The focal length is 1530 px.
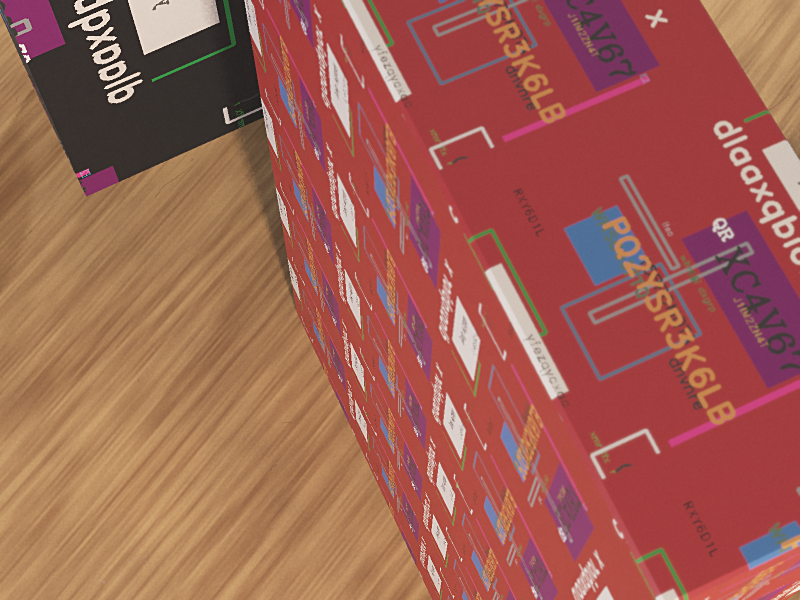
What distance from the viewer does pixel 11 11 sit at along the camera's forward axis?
461mm

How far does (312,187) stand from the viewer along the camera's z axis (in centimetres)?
38.9

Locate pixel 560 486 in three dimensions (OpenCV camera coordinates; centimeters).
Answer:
(2.7, 3.1, 25.4)

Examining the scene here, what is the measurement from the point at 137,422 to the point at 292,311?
0.229 feet

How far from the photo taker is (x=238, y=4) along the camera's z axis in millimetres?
518

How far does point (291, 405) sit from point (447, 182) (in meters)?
0.317

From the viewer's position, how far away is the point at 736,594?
259 mm

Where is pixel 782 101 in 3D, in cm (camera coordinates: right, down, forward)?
(15.0, -7.8, 60.0)

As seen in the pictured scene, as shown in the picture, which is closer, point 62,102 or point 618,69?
point 618,69

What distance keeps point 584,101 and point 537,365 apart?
47 mm

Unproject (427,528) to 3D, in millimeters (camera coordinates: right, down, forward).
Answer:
(8, 68, 456)

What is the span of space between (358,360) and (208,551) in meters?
0.126

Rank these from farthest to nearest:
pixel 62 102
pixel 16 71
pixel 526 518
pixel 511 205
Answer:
pixel 16 71, pixel 62 102, pixel 526 518, pixel 511 205

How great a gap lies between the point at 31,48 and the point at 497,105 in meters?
0.271

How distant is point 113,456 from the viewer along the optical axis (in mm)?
548

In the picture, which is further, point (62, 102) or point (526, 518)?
point (62, 102)

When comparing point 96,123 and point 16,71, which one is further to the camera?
point 16,71

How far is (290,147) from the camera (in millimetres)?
397

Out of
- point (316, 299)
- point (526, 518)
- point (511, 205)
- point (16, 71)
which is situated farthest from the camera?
point (16, 71)

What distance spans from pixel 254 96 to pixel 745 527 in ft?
1.258

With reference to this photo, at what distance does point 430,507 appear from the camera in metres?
0.429

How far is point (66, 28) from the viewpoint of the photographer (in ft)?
1.583

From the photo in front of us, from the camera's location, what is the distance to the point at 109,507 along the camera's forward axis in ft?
1.775
